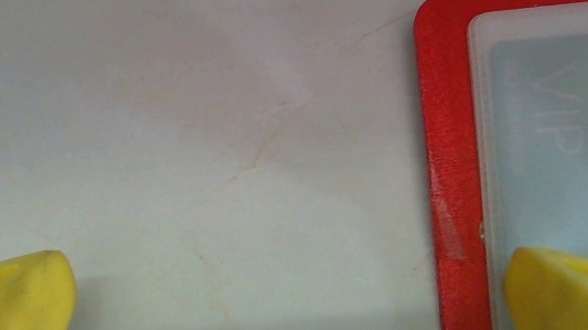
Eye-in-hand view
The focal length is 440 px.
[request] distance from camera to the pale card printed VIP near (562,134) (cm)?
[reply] 9.9
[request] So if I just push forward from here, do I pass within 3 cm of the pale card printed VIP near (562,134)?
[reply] no
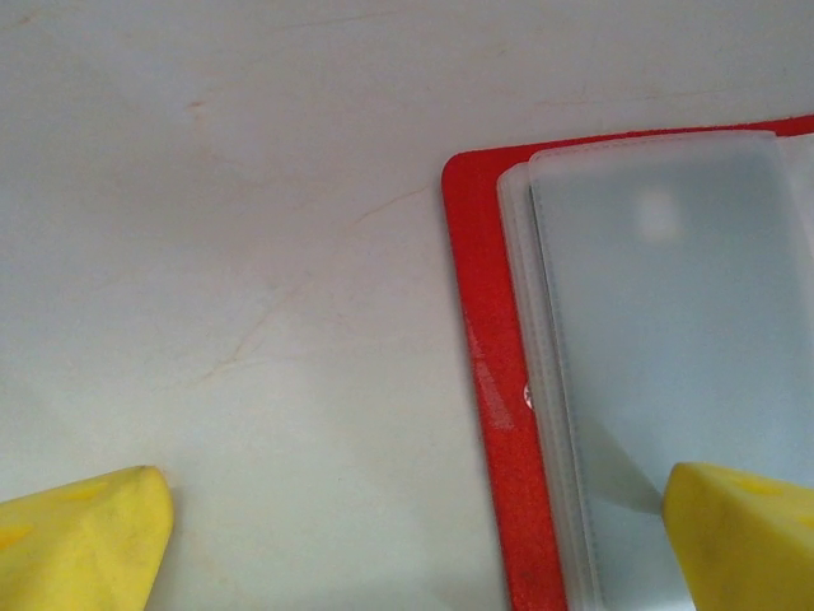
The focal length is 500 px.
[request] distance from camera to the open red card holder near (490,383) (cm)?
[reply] 10.5
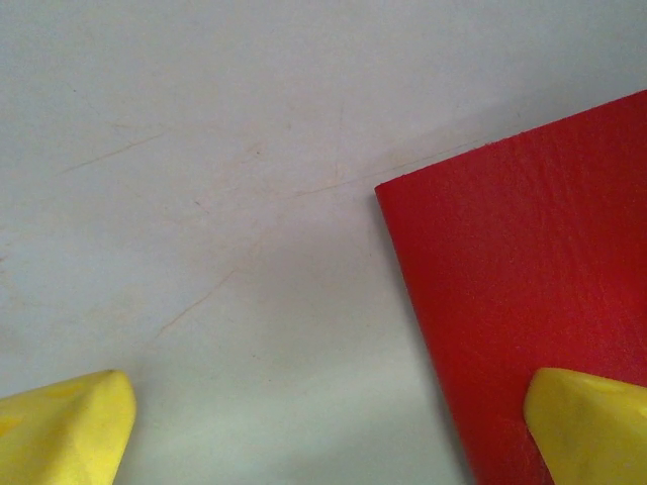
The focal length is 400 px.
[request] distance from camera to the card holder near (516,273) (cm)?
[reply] 9.4
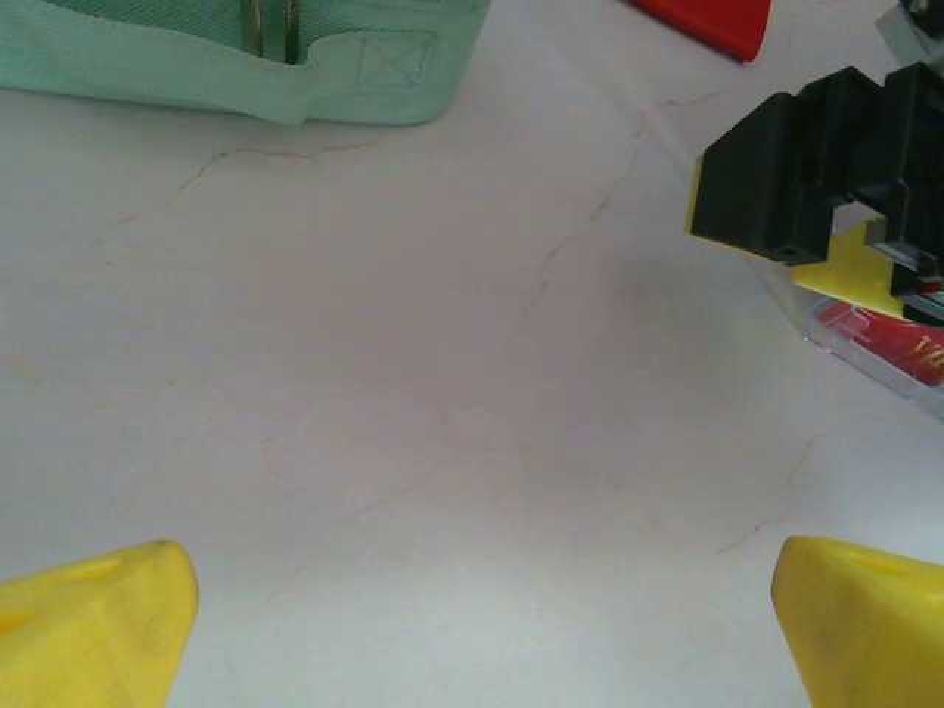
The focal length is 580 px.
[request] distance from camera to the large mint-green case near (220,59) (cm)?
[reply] 20.9
